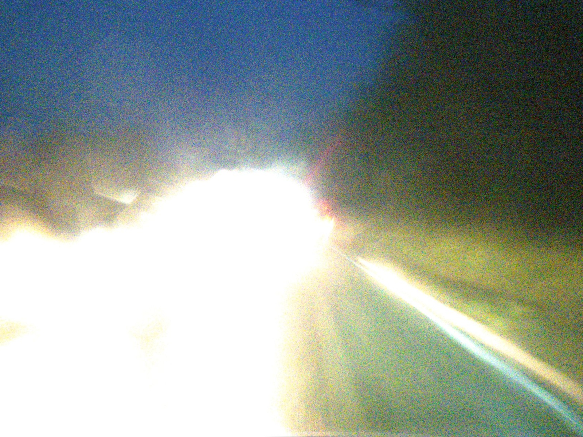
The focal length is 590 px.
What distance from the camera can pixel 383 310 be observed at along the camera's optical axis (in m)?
9.59

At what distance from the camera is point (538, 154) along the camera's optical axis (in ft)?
56.1

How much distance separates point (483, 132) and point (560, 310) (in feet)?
47.2

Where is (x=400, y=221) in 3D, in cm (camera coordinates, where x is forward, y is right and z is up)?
(2943, 549, -15)

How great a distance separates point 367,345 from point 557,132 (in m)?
11.9

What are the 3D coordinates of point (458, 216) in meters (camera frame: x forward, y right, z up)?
(22.18, 6.34, 0.07)

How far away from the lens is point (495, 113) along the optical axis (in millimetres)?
22351

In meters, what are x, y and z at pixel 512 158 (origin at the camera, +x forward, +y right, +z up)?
(19.37, 7.38, 1.91)

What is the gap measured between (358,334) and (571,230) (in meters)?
6.41

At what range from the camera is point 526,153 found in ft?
61.9

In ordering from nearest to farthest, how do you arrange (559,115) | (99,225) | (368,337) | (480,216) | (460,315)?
(368,337), (460,315), (99,225), (559,115), (480,216)

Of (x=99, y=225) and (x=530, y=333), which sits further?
(x=99, y=225)

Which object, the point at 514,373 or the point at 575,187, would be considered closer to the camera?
the point at 514,373

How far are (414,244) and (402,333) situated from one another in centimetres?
1302

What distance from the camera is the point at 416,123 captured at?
32.6 metres

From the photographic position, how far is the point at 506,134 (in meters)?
19.9

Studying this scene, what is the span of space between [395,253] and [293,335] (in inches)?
571

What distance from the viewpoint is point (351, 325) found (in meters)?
8.32

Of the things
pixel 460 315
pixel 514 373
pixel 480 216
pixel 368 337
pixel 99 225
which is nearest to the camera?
pixel 514 373

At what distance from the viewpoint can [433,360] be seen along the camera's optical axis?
645 centimetres

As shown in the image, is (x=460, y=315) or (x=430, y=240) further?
(x=430, y=240)

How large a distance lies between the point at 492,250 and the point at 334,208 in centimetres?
1356

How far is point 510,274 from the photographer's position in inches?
448
